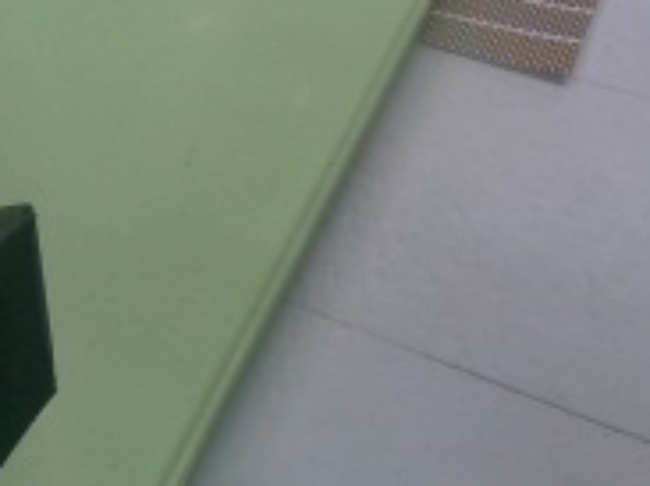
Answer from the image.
<question>distance from camera to pixel (495,367)?
A. 18 cm
B. 13 cm
C. 26 cm
D. 9 cm</question>
<answer>A. 18 cm</answer>
<question>Depth estimate for pixel (282,33), please.
A. 50 cm
B. 23 cm</question>
<answer>B. 23 cm</answer>
<question>the depth at pixel (296,172)?
A. 21 cm
B. 37 cm
C. 12 cm</question>
<answer>A. 21 cm</answer>
<question>Range to pixel (491,331)?
A. 7 cm
B. 11 cm
C. 4 cm
D. 19 cm</question>
<answer>D. 19 cm</answer>
<question>Looking at this photo, what's the depth of pixel (158,420)?
A. 31 cm
B. 18 cm</question>
<answer>B. 18 cm</answer>
<question>Please tell me the depth of pixel (293,321) as seen from the camera.
A. 10 cm
B. 5 cm
C. 19 cm</question>
<answer>C. 19 cm</answer>
